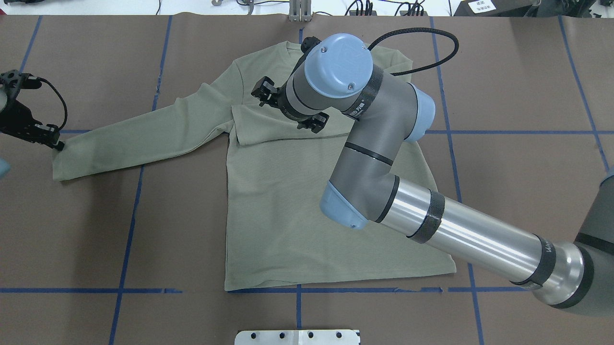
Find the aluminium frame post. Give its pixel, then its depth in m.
(299, 10), 0.987 m
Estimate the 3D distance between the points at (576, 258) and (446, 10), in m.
1.024
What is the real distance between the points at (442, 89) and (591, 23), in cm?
55.7
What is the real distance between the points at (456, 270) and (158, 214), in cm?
71.9
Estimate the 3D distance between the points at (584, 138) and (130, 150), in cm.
120.6
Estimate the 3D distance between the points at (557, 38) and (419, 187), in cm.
92.3
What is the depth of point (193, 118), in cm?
91.2
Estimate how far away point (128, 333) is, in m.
0.721
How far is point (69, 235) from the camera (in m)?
0.794
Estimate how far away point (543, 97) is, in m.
0.945
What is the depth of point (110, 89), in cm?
93.9
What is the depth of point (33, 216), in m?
0.813
